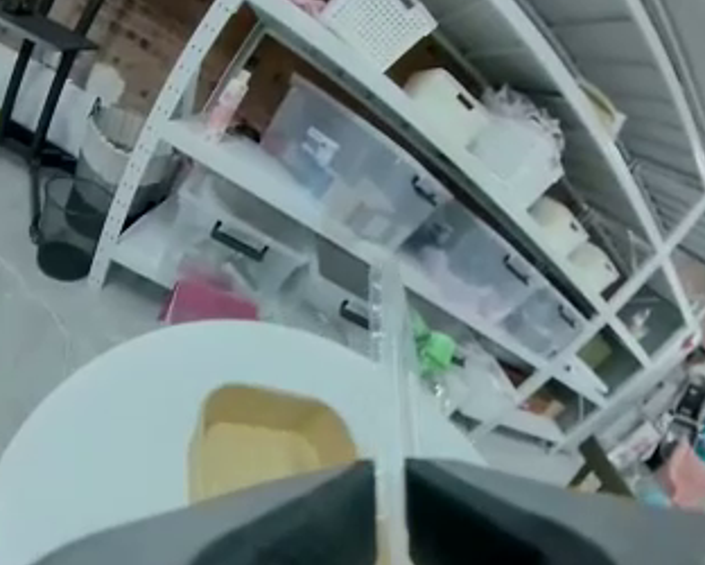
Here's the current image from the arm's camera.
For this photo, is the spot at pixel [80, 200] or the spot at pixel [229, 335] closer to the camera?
The spot at pixel [229, 335].

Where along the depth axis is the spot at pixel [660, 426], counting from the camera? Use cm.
77.0 cm.

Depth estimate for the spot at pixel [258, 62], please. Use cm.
124.8 cm.

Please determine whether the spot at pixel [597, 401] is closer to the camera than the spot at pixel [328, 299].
No.

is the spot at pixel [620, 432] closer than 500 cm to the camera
Yes.

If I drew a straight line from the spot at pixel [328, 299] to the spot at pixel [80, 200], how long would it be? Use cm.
99.2 cm.

